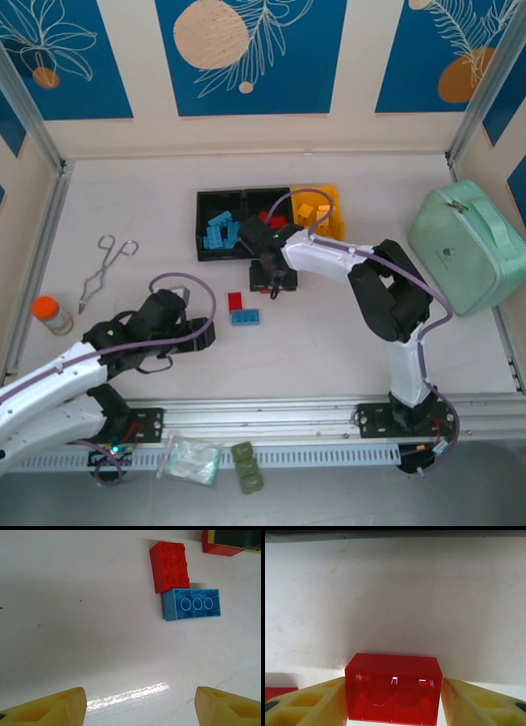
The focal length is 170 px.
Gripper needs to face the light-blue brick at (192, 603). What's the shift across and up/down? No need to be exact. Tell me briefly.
Translate 55 mm to the right and 23 mm up.

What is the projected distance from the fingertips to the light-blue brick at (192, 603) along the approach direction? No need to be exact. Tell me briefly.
About 103 mm, forward only.

